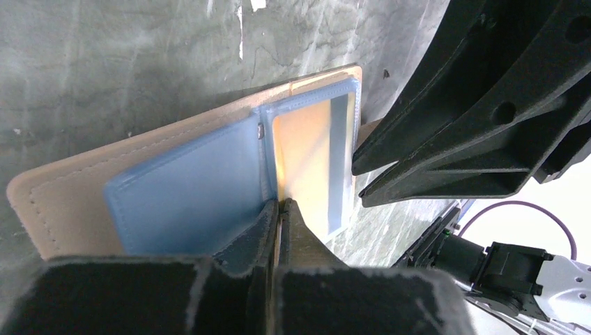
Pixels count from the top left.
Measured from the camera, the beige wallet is eight centimetres away.
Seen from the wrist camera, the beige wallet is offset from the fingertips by six centimetres to the left.
